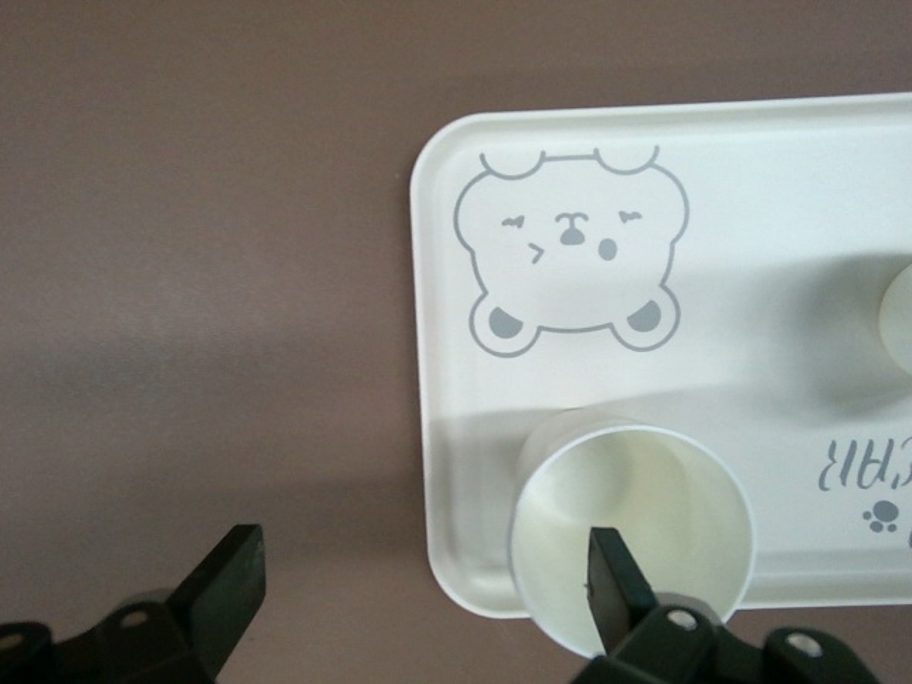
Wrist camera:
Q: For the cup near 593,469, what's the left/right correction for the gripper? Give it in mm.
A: I'd say 71 millimetres right.
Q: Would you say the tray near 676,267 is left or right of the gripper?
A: From what I can see, right.
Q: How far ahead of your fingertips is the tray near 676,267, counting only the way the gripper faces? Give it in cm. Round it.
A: I'd say 9 centimetres.
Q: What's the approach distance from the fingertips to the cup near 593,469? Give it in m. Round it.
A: Something like 0.09 metres.
